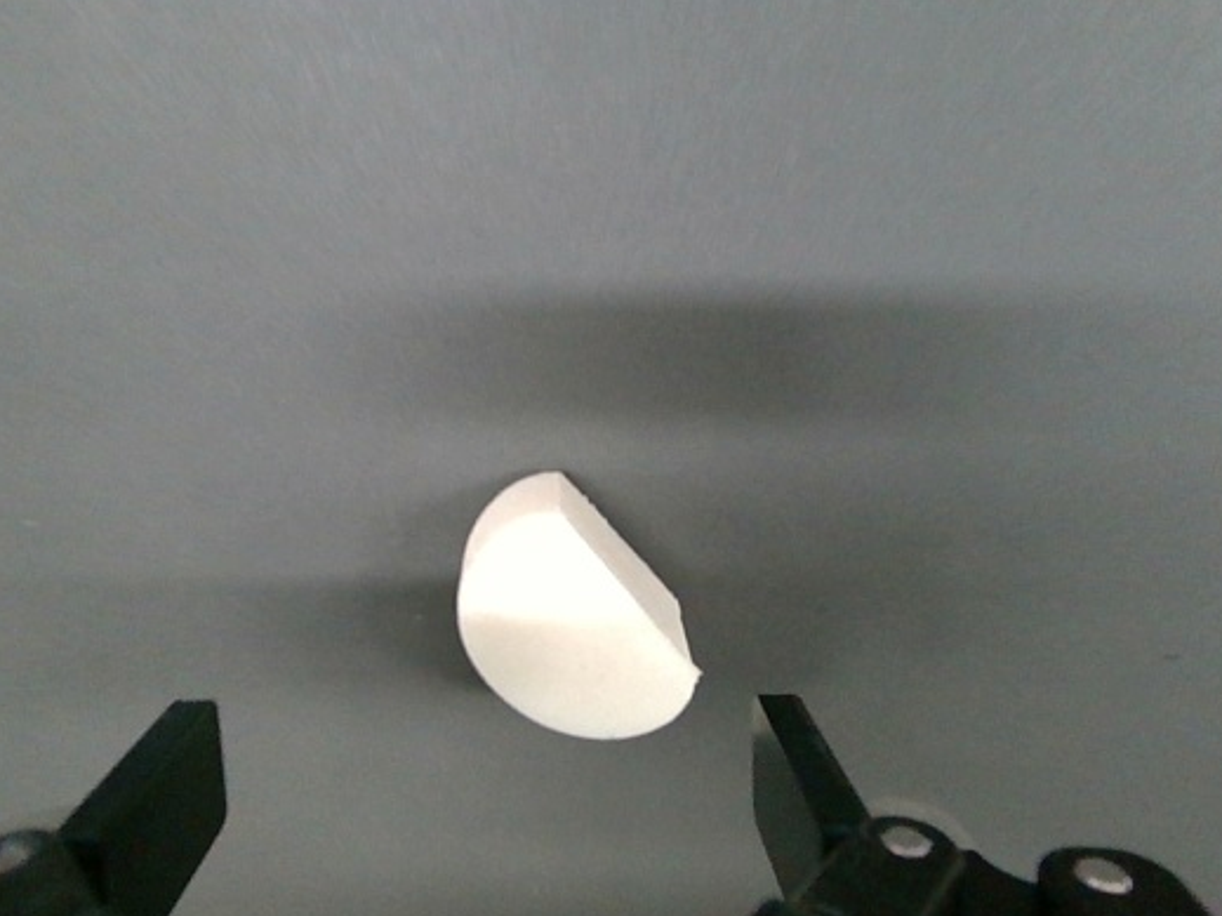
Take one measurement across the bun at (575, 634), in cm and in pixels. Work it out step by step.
True span ≈ 6.3 cm
Opposite edges: (476, 523), (658, 727)
Apparent span = √((658 − 476)² + (727 − 523)²) = 273 px
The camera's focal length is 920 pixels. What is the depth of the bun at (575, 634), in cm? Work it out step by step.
Depth = focal length × true span / apparent span = 920 × 6.3 / 273 = 21.2 cm
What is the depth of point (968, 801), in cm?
25.6
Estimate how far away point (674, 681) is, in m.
0.20
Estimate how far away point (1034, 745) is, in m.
0.25
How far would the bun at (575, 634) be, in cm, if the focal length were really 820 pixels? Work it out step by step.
Depth = focal length × true span / apparent span = 820 × 6.3 / 273 = 18.9 cm
